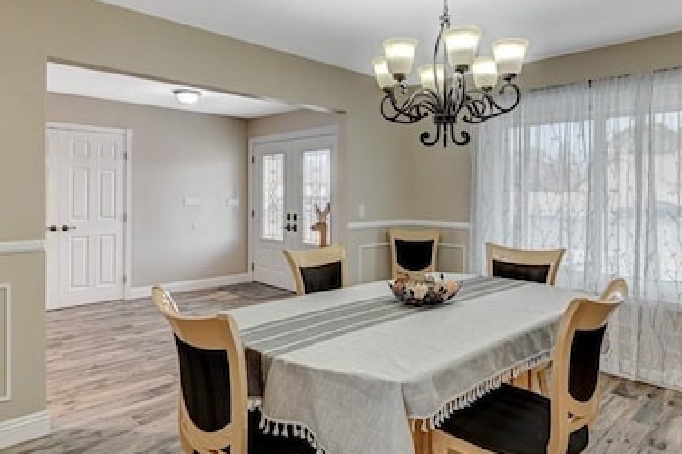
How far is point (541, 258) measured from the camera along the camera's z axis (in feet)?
10.5

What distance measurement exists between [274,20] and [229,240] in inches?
170

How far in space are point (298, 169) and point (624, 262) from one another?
13.2ft

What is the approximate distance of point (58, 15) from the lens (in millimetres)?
2670

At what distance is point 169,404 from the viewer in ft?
10.4

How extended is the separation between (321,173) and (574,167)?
322 centimetres

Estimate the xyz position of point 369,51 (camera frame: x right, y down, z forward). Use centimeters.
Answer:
(22, -143, 387)

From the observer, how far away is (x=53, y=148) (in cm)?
535

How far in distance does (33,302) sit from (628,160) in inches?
156

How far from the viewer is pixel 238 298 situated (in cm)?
610

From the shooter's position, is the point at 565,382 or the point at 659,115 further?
the point at 659,115

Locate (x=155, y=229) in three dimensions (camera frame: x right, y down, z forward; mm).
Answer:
(-2378, 12, 6274)

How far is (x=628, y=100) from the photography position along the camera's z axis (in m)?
3.52

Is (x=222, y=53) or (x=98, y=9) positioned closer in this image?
(x=98, y=9)

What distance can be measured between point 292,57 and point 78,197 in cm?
332

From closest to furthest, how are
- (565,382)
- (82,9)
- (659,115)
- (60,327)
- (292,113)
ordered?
1. (565,382)
2. (82,9)
3. (659,115)
4. (60,327)
5. (292,113)

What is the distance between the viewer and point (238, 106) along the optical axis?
6.07 metres

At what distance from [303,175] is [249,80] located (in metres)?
2.89

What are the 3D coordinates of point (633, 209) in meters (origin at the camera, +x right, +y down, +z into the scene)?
(2.09, -0.14, 3.54)

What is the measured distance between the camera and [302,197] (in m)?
6.51

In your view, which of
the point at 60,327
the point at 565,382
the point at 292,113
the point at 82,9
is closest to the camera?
the point at 565,382

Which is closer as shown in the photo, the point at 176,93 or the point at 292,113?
the point at 176,93

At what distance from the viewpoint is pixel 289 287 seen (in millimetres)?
6608
